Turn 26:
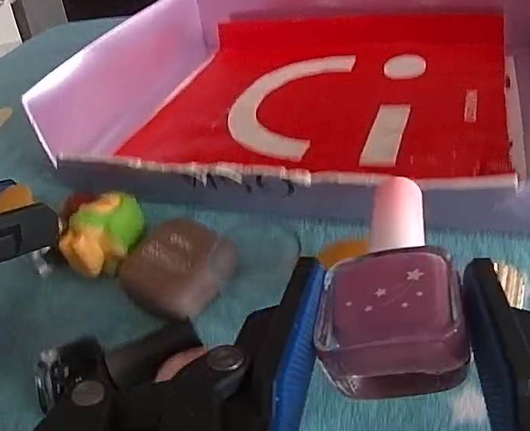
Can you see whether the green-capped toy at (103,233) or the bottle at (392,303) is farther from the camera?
The green-capped toy.
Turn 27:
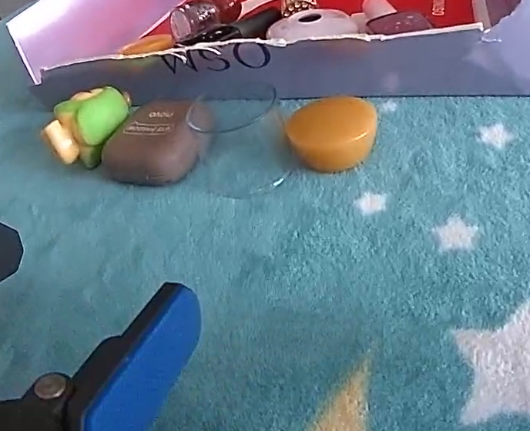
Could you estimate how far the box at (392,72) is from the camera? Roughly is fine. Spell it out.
Eight inches.
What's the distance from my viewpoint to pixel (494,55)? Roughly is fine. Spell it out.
Seven inches.
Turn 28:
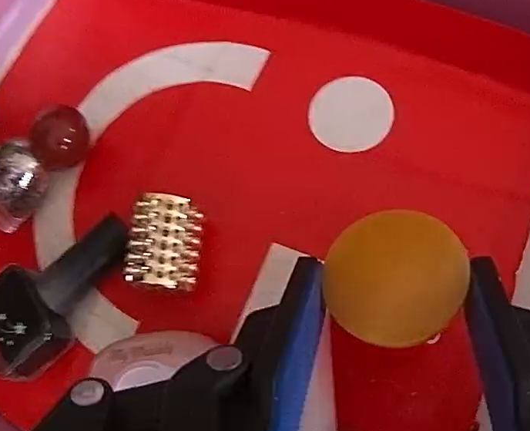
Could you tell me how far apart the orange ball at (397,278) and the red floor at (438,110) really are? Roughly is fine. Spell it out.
Three inches.
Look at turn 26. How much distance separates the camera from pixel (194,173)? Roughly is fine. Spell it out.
Nine inches.
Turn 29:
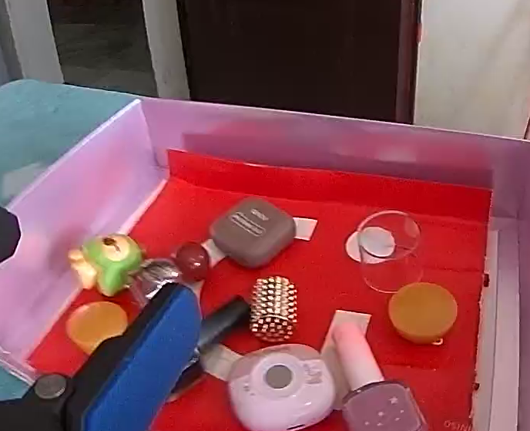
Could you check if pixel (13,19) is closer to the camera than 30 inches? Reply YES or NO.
NO.
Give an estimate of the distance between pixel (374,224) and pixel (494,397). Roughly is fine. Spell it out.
Six inches.
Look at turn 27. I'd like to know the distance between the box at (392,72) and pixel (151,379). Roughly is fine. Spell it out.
Six inches.
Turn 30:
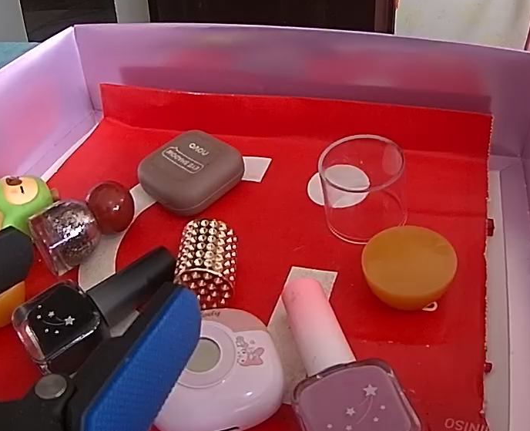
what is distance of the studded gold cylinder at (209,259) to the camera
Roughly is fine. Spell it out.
Seven inches.
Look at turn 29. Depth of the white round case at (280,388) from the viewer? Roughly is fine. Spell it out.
Eight inches.
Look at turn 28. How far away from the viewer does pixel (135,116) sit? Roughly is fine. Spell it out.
Seven inches.
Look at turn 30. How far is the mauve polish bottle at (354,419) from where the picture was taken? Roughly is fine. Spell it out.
Five inches.
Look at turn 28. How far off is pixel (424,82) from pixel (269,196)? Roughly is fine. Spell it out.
Three inches.
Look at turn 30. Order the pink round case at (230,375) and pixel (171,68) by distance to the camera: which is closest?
The pink round case at (230,375).
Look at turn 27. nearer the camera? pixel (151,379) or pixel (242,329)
Pixel (151,379).
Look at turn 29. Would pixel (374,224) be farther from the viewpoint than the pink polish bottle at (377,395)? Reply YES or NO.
YES.
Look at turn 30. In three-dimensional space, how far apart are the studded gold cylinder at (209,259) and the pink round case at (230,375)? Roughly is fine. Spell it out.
Two inches.
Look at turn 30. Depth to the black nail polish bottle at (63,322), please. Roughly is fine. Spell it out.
Six inches.
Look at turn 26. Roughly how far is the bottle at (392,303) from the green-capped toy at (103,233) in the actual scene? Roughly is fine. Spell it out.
Six inches.
